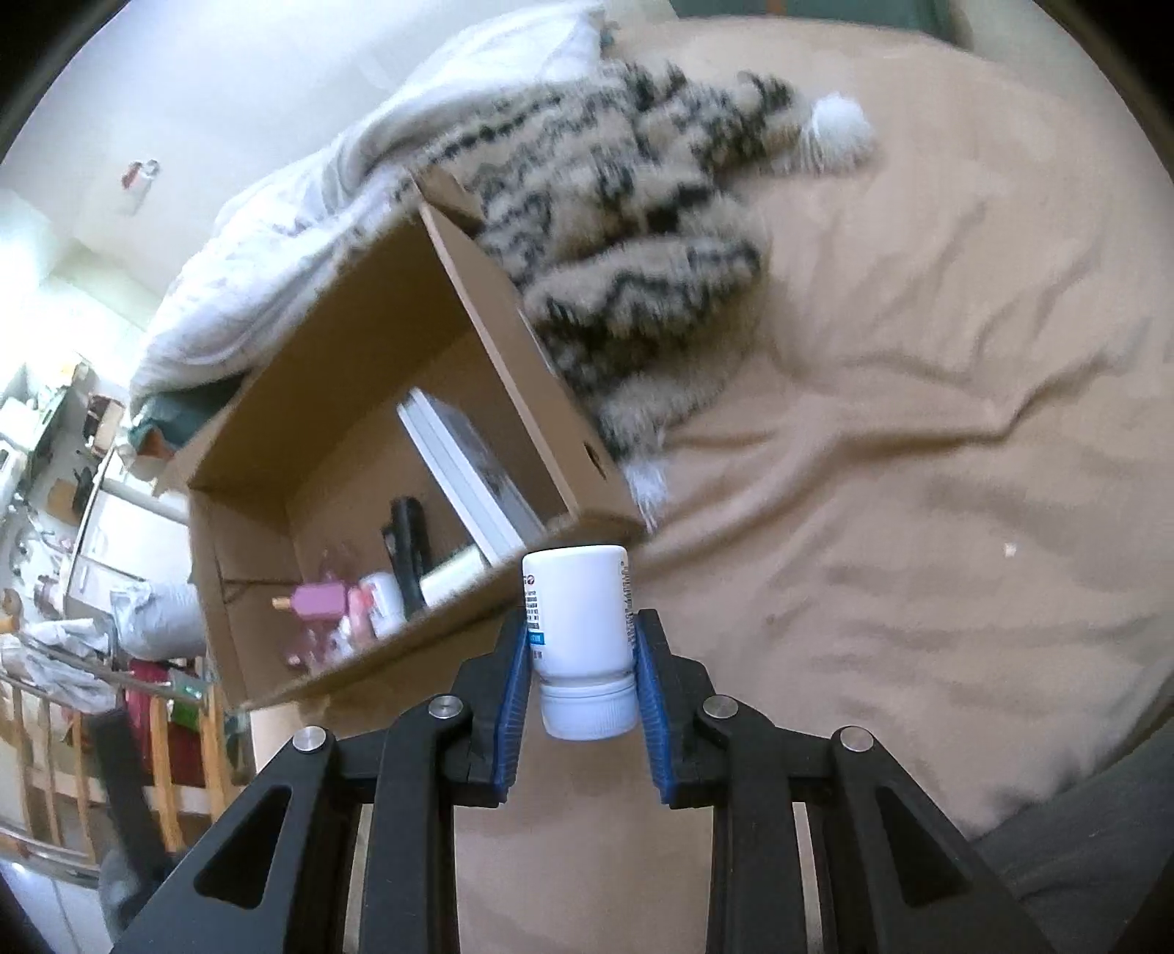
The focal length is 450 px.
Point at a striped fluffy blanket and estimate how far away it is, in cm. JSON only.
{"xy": [632, 243], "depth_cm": 21.8}
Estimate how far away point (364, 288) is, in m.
0.209
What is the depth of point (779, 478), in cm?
18.4
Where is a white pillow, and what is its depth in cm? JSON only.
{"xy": [294, 243], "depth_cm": 49.2}
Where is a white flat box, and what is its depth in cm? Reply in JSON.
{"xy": [470, 470], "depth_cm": 21.7}
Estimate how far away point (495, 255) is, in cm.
29.0
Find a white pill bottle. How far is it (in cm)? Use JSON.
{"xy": [580, 632], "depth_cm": 10.0}
